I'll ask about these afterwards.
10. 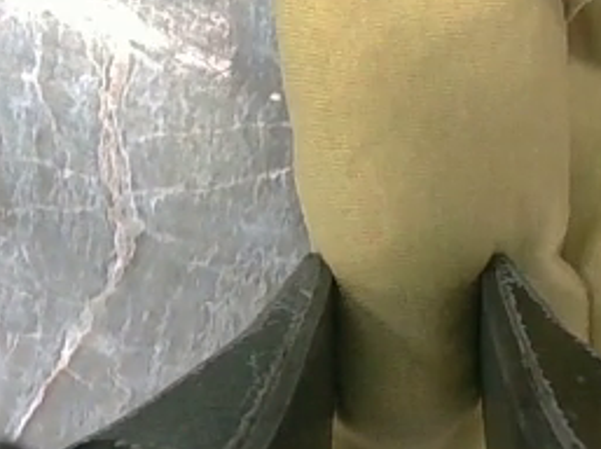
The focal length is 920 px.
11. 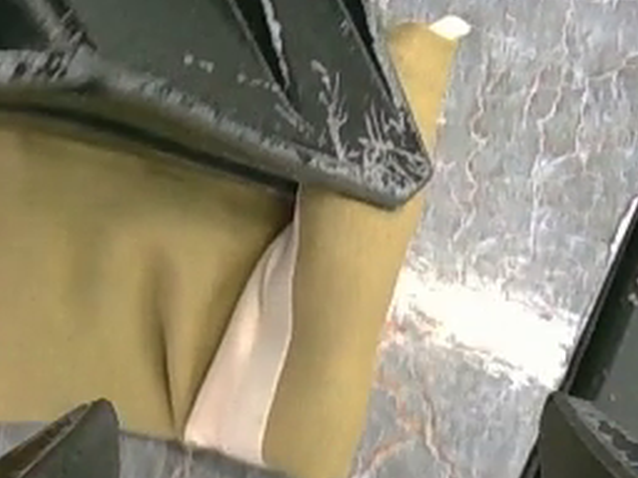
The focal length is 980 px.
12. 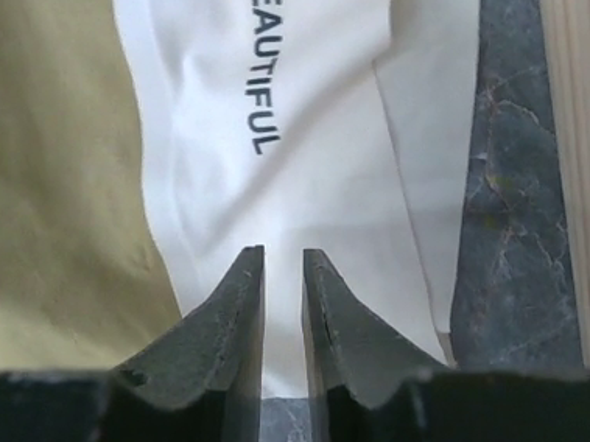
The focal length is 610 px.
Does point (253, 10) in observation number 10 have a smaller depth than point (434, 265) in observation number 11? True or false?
True.

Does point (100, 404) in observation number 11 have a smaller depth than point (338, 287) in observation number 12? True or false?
False.

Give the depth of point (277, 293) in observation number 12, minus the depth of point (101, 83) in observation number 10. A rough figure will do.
27 millimetres.

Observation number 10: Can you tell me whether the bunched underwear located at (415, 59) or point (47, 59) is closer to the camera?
The bunched underwear located at (415, 59).

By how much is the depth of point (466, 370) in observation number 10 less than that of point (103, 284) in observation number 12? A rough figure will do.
39 millimetres.

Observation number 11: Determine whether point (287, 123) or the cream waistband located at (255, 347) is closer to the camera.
Point (287, 123).

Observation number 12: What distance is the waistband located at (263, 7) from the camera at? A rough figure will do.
Approximately 147 millimetres.

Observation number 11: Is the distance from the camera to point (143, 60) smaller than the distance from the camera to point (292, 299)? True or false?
True.

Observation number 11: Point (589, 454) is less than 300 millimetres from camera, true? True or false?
True.

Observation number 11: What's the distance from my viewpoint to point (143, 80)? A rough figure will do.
Approximately 138 millimetres.

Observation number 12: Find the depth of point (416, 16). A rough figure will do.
Approximately 143 millimetres.

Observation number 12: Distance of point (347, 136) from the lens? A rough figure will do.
Approximately 159 millimetres.

